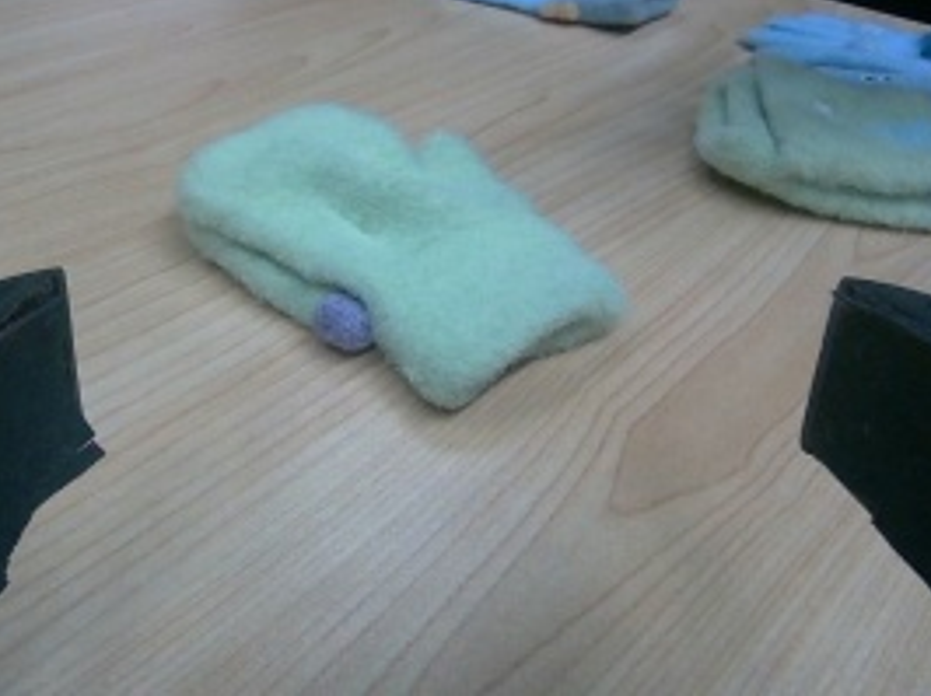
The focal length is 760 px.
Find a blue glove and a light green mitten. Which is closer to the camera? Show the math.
Blue glove: pixel (862, 43), depth ≈ 33.3 cm
Light green mitten: pixel (400, 250), depth ≈ 19.0 cm
Depths: 19.0 < 33.3
Closer: light green mitten
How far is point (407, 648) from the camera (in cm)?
12.9
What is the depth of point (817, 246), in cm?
22.6
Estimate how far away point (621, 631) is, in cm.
13.2
